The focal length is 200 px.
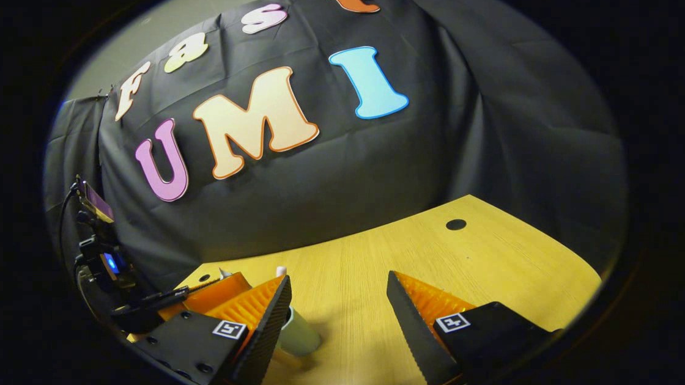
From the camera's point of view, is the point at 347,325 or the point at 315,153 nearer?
the point at 347,325

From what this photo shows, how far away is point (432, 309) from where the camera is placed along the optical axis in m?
0.08

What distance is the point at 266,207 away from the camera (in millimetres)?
586

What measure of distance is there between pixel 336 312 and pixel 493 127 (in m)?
0.75

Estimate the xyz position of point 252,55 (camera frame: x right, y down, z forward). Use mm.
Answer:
(-308, -545, 467)

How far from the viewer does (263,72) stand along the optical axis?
0.49 m

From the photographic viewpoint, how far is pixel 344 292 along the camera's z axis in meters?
0.33

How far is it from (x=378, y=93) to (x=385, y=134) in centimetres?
14.7

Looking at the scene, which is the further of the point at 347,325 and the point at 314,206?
the point at 314,206

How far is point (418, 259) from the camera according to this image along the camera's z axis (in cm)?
35.0

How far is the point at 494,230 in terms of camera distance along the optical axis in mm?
315

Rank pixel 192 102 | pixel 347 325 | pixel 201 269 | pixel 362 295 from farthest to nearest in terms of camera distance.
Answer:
1. pixel 201 269
2. pixel 192 102
3. pixel 362 295
4. pixel 347 325

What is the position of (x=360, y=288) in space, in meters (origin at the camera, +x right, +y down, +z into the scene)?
(0.035, 0.204, 0.329)

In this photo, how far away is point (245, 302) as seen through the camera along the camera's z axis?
0.300 feet

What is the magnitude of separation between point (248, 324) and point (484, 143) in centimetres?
73.0

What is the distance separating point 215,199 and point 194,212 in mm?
123

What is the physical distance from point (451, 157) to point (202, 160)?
31.74 inches

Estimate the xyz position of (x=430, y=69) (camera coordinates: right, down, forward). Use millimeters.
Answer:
(292, -455, 473)

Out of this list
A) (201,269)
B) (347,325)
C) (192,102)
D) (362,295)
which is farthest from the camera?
(201,269)

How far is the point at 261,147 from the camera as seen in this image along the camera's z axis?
547 mm

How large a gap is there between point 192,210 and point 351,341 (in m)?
0.69

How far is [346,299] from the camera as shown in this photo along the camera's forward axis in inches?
12.15

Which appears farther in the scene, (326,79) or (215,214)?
(215,214)
